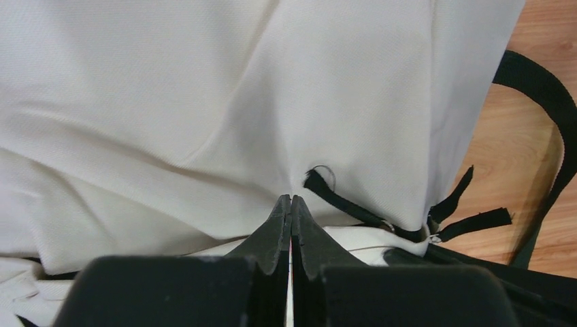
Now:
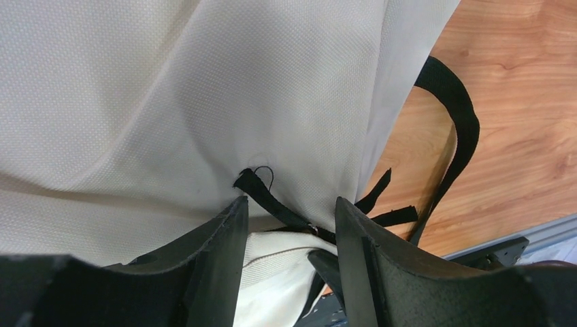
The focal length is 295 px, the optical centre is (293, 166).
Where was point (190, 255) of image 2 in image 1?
on the gripper
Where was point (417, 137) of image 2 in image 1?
[512, 141]
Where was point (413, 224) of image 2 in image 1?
[518, 243]
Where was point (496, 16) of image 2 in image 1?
out of view
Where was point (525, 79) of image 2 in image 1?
out of view
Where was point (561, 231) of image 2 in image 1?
out of view
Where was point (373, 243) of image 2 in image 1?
on the gripper
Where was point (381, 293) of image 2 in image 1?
on the gripper
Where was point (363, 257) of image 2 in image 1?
on the gripper
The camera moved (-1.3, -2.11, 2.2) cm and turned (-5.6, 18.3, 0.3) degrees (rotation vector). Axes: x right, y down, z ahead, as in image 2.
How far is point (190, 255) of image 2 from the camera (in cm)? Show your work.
Same point in image 1: it moves with the camera, so can't triangulate
Estimated depth ≈ 7.5 cm
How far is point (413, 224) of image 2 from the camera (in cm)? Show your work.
Same point in image 1: (518, 243)
Lens distortion: small
Corrected for the turn = (518, 243) rotated by (5.6, -18.3, -0.3) degrees = (392, 202)
Shift in y = 202 − 224 = -22 px
Pixels from centre = 202 − 166 = 36 px
Depth = (focal length × move down − pixels from centre × move ahead) ÷ shift = (295 × (-2.11) − 36 × 2.2) ÷ (-22) = (-622.45 − 79.2) ÷ (-22) = -701.65 ÷ (-22) = 31.9 cm
